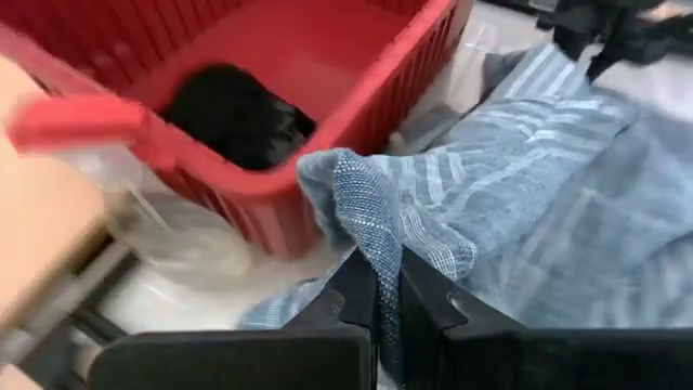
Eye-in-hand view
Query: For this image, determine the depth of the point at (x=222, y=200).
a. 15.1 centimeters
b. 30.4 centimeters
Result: b
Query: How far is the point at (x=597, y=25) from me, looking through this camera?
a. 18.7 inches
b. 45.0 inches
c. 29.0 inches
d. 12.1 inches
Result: a
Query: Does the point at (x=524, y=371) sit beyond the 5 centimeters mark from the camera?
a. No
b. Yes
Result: a
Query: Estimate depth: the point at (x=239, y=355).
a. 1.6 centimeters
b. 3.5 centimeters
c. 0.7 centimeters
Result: b
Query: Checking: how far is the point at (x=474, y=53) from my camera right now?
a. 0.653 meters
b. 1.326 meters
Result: a
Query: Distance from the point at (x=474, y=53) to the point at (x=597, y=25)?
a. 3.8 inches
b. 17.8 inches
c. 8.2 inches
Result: c
